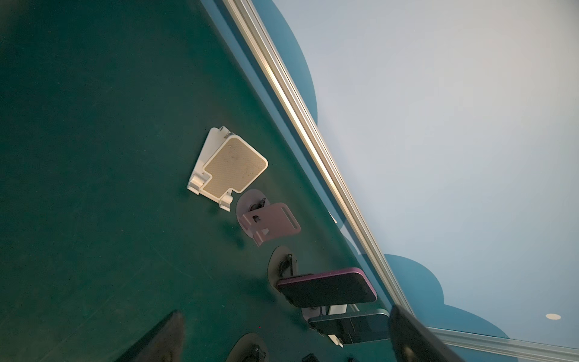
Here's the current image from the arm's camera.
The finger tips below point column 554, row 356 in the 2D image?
No.
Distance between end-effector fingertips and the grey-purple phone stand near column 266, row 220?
From the fingertips, the distance to the grey-purple phone stand near column 266, row 220 comes to 220 mm.
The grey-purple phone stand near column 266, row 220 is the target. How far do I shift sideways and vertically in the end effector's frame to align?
The in-plane displacement from the gripper axis to the grey-purple phone stand near column 266, row 220 amounts to 26 mm to the left and 77 mm down.
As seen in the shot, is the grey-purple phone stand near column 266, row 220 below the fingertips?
No.
